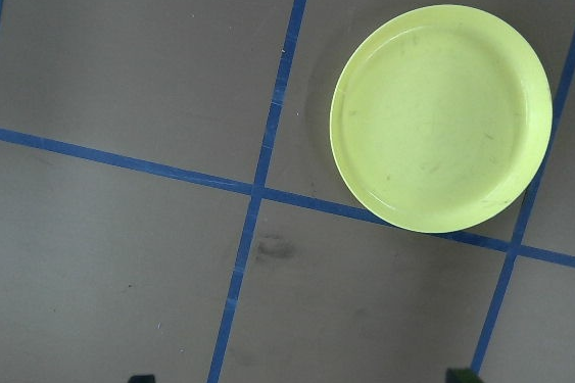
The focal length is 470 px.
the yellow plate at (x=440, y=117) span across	0.186 m.
